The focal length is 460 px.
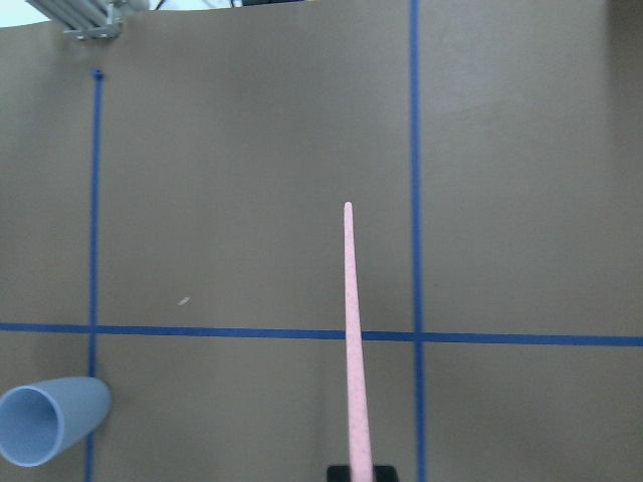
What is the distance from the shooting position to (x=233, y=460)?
53.5 cm

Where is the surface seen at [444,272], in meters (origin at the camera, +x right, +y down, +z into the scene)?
(0.135, 0.037, 0.516)

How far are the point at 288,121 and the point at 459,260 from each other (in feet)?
0.844

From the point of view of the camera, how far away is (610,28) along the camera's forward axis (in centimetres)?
51.0

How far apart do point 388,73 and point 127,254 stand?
0.384 meters

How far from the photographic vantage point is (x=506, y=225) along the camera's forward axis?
1.673ft

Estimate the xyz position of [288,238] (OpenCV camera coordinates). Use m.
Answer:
(-0.040, -0.001, 0.546)

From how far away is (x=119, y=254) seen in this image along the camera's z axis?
22.70 inches

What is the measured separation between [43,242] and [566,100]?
0.650 meters

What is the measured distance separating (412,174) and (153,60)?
35.7 centimetres

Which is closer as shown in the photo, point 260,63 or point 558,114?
point 558,114

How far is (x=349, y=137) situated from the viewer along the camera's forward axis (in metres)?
0.545

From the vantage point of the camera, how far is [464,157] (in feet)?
1.716

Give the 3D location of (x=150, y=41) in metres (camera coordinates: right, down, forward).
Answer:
(-0.220, -0.253, 0.592)

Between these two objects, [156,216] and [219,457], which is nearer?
[219,457]

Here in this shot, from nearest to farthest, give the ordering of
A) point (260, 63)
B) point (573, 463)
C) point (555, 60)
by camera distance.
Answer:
1. point (573, 463)
2. point (555, 60)
3. point (260, 63)

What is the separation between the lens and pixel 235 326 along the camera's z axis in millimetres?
547

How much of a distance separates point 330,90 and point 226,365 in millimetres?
346

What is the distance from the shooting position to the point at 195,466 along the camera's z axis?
54.1 centimetres

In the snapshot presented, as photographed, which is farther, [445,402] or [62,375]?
[62,375]

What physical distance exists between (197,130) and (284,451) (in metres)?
0.395

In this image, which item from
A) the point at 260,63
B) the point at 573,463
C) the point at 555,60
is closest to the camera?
the point at 573,463

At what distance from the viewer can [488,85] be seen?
52.6 centimetres
